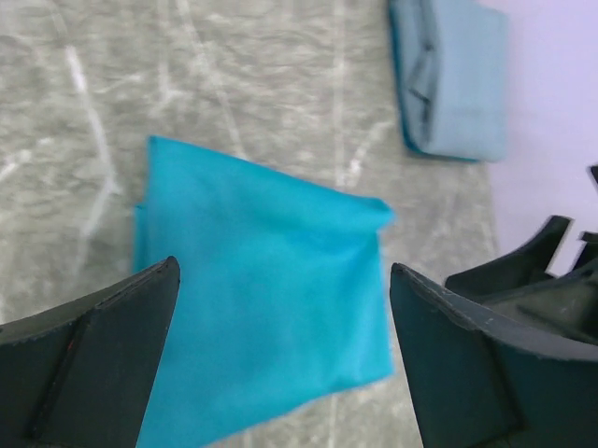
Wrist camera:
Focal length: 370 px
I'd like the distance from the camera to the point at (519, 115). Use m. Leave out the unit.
0.632
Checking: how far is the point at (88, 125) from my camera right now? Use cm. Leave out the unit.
24.8
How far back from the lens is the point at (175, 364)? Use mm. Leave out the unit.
253
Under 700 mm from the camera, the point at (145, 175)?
yep
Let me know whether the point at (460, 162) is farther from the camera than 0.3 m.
yep
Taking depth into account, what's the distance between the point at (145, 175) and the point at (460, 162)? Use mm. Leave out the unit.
502
